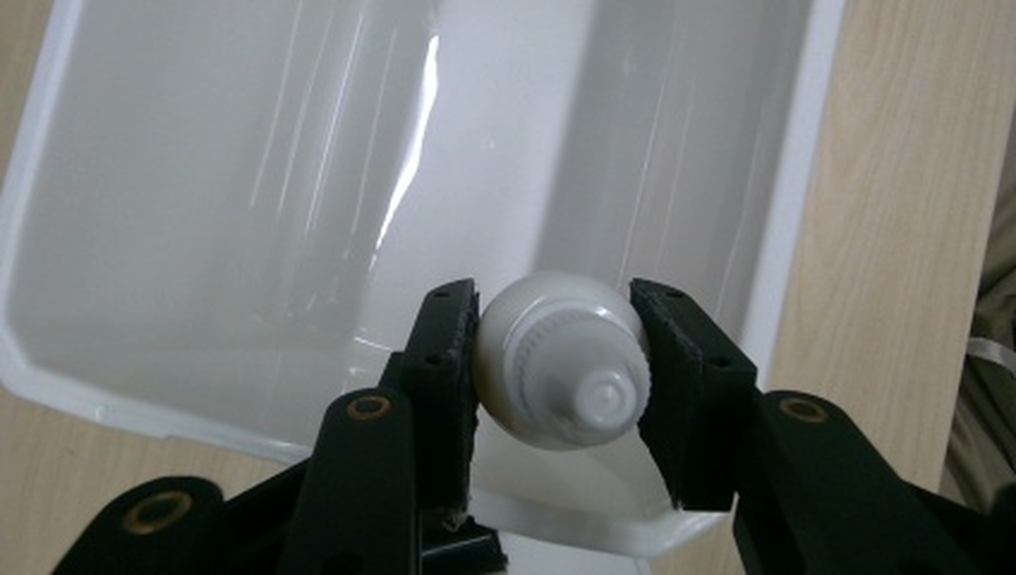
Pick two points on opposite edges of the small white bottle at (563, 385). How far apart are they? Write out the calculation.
Physical size ~ 3.1 cm
Endpoints: (547, 271), (572, 449)
Apparent size = sqrt((572 - 547)**2 + (449 - 271)**2) = 180 px
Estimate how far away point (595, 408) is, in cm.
7.6
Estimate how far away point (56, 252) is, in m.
0.132
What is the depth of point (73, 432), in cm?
25.0
